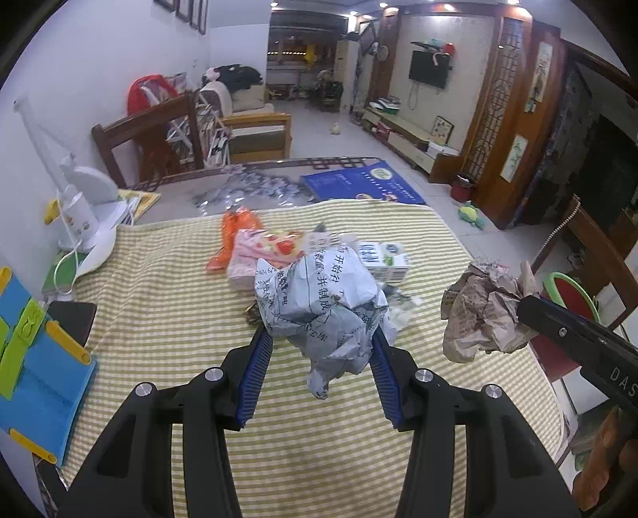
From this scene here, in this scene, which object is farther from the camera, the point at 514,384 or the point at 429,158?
the point at 429,158

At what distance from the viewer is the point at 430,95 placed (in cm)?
230.1

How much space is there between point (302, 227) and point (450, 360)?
1.126ft

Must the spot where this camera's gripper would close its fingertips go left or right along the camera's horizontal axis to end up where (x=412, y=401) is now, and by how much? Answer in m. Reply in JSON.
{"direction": "right", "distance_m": 0.030}

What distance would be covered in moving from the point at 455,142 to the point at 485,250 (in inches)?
55.24

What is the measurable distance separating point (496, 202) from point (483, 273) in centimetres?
248.7

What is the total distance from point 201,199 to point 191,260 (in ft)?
0.644

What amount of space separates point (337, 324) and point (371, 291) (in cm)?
1.8

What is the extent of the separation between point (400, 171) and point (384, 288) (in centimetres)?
251.8

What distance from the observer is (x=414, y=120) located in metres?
2.730

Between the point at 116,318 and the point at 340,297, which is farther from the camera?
the point at 116,318

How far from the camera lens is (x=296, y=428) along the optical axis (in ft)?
0.713

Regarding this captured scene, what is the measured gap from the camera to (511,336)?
0.364ft

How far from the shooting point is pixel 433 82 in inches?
82.87

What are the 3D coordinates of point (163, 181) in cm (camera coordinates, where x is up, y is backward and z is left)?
(23.7, -53.5, 42.0)

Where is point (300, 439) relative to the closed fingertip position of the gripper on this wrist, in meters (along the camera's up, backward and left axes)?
(-0.142, -0.079, 0.020)

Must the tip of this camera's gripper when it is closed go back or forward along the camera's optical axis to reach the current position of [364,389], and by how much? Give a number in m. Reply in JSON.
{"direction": "forward", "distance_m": 0.122}

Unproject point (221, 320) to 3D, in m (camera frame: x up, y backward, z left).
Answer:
(-0.067, -0.295, 0.126)

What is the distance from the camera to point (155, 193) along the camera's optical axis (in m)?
0.479

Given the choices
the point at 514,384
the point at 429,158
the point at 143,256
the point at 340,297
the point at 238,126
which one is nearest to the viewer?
the point at 340,297

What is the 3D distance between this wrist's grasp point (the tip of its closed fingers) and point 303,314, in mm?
43

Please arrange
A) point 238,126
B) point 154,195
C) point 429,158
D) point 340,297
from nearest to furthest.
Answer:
point 340,297, point 154,195, point 238,126, point 429,158

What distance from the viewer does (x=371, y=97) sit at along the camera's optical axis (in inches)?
135.11

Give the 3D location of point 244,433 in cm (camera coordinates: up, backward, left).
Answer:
(-17.3, -20.6, 7.8)

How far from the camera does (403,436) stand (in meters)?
0.214

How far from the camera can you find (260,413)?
22.4 cm

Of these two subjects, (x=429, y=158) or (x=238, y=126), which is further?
(x=429, y=158)
